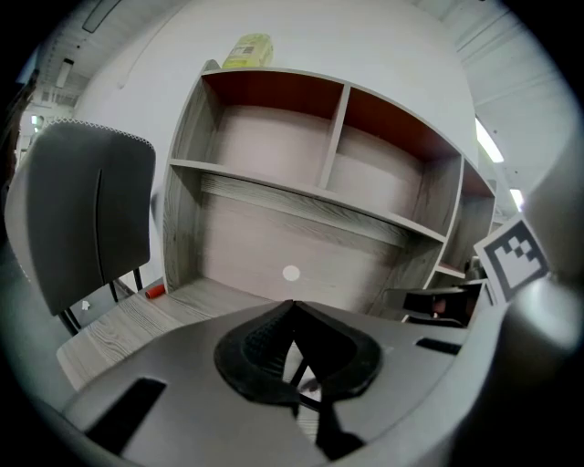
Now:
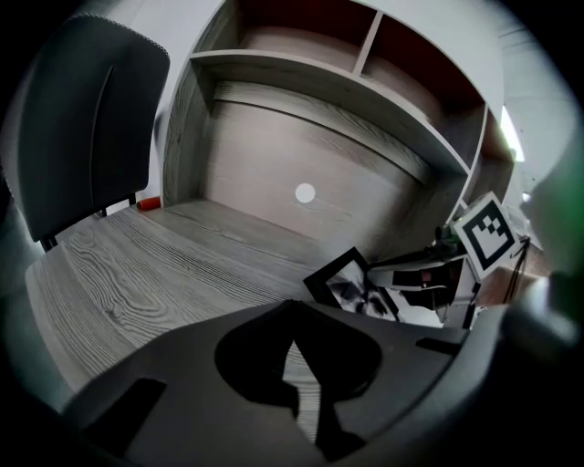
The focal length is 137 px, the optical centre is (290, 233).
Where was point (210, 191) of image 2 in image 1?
[207, 271]
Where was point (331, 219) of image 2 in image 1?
[317, 291]
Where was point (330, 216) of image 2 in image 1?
[316, 289]
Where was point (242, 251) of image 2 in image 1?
hidden
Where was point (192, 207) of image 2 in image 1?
[193, 290]
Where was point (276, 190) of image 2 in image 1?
[265, 272]
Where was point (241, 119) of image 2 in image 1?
[227, 212]
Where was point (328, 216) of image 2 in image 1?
[313, 289]
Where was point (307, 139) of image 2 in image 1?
[288, 228]
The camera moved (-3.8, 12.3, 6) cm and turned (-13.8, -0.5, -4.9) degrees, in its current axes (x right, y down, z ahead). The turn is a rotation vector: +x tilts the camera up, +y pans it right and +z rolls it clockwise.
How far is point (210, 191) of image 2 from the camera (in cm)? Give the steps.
Match in image 1: (207, 271)
Lens distortion: too large to triangulate
Depth by eye: about 36.2 cm
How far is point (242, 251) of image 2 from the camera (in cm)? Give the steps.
Match in image 1: hidden, so can't triangulate
Depth by eye: about 24.5 cm
